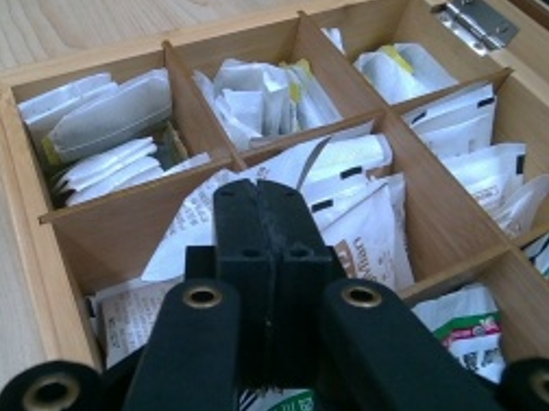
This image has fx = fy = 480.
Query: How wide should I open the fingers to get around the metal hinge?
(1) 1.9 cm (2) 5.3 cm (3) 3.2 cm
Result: 1
